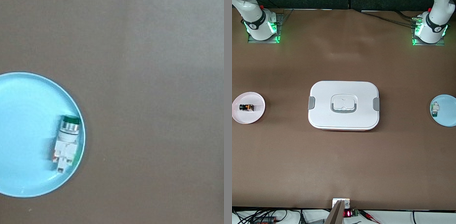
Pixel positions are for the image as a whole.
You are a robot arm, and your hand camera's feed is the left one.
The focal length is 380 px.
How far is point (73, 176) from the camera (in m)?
0.581
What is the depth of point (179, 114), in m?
0.555
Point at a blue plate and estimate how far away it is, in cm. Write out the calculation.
Position in the image: (13, 132)
Edges: (21, 72), (21, 197)
Apparent span = 197 - 72 = 125 px
Actual span ~ 18.3 cm
Depth = focal length * actual span / apparent span = 380 * 18.3 / 125 = 55.6 cm
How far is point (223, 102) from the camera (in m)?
0.550
